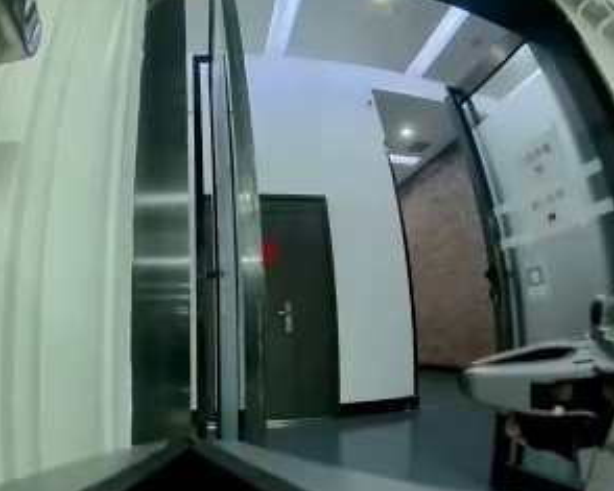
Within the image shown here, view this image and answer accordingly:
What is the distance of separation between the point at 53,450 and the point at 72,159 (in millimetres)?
174

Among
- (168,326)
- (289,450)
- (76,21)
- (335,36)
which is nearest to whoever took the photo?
(76,21)

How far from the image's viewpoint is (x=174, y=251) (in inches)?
15.79

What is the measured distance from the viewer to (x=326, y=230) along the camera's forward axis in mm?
3784

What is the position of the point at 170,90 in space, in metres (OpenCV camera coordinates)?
(-0.212, -0.270, 0.477)

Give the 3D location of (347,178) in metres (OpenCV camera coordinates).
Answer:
(0.518, -0.823, 4.098)

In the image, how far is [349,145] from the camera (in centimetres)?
426.9

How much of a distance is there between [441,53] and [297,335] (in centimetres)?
455.5

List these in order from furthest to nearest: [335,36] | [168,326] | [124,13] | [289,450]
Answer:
[335,36] > [289,450] > [168,326] > [124,13]

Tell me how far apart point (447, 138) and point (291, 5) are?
3.03m

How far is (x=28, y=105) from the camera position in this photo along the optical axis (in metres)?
0.12

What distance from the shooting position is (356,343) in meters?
3.52

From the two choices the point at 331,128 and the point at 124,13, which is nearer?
the point at 124,13

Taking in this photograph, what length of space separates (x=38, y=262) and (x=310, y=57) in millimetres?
5187

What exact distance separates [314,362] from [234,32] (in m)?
3.19

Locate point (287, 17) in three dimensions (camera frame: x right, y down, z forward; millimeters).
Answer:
(-58, -2960, 3810)

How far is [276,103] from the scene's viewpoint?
13.487 feet

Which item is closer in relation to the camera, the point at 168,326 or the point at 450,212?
the point at 168,326

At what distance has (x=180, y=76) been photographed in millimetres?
496

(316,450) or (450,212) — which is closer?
(316,450)

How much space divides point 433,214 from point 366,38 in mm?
2608

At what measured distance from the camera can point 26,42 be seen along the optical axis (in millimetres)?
76

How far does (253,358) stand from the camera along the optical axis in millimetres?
437
